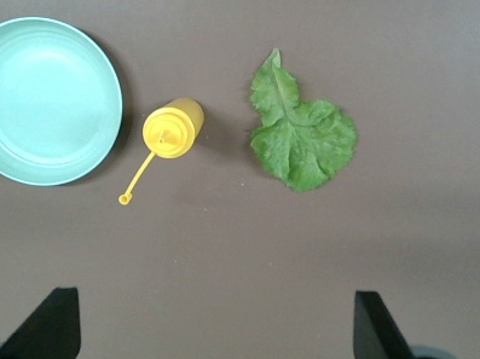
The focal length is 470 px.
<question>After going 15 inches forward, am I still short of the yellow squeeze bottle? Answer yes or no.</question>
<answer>no</answer>
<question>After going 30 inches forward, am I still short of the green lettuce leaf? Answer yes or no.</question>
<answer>no</answer>
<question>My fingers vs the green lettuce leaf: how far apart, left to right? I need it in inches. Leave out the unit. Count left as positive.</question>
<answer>-3.0</answer>
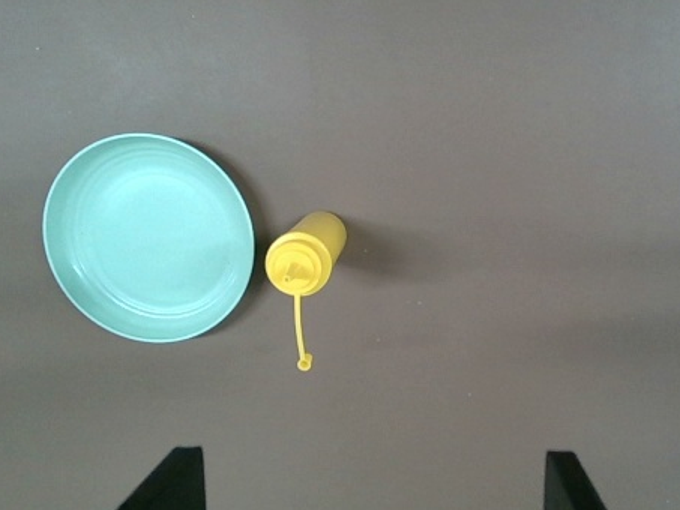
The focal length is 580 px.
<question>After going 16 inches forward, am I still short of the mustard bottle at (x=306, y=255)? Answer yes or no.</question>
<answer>no</answer>
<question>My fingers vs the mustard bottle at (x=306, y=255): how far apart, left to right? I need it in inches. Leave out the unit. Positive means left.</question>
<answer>2.5</answer>
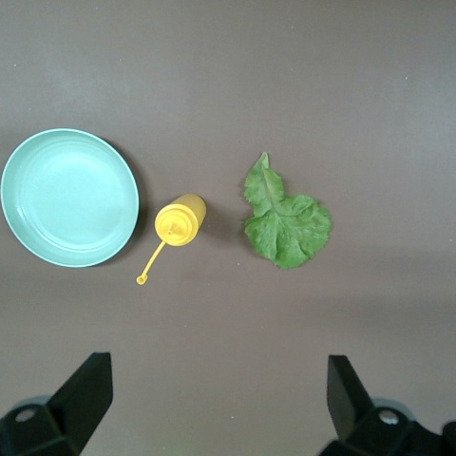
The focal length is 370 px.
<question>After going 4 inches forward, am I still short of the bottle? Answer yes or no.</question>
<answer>yes</answer>
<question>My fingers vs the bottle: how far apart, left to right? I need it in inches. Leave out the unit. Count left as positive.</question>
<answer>2.4</answer>
